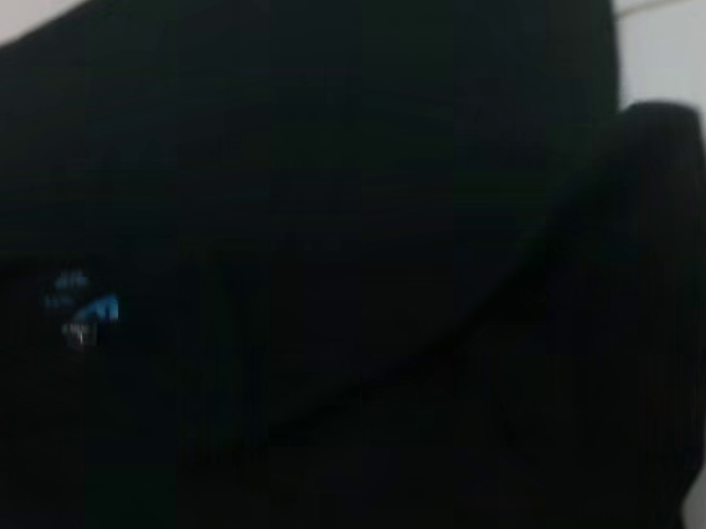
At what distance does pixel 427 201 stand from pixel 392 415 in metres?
0.082

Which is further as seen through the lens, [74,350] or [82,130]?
[82,130]

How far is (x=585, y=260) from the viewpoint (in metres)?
0.267

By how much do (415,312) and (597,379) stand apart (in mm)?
68

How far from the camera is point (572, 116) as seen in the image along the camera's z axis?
0.985 feet

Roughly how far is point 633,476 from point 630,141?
104 millimetres

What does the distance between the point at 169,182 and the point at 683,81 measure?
0.230 m

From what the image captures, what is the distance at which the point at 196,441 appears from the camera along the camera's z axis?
12.40 inches

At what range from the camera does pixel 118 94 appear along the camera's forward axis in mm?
474

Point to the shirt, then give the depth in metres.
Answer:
[333,182], 0.346 metres

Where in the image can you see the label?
(85, 309)

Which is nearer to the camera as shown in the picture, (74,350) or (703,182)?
(703,182)

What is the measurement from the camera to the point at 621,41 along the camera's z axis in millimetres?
305

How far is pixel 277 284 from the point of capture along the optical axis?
1.096ft

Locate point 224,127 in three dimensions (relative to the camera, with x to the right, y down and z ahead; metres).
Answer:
(-0.060, -0.064, 0.405)

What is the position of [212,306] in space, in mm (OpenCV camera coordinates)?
(-55, 16, 346)

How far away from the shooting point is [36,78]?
53.7cm

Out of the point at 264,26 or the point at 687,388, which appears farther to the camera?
the point at 264,26

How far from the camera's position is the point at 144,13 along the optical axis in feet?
1.655
